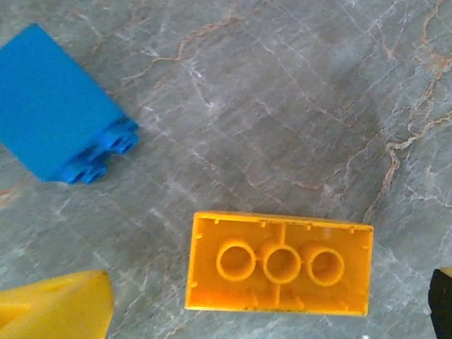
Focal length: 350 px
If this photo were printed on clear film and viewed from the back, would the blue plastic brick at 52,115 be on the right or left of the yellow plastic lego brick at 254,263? right
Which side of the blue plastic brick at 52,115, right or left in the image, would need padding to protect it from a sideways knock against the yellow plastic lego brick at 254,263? right
